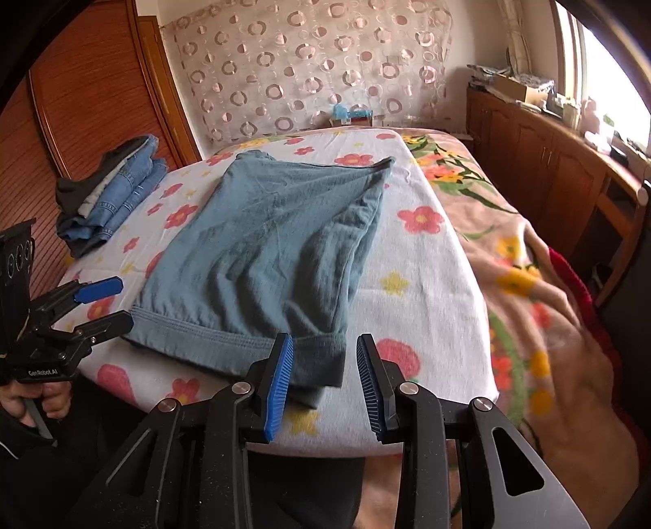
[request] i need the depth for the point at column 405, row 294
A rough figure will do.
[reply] The point at column 405, row 294 sits about 0.17 m away.
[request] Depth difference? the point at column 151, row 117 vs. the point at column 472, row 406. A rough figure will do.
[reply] My estimate is 0.81 m.
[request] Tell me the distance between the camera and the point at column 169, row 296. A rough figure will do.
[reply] The camera is 0.17 m from the point at column 169, row 296.
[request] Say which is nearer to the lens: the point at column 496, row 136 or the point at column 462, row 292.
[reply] The point at column 462, row 292 is closer to the camera.
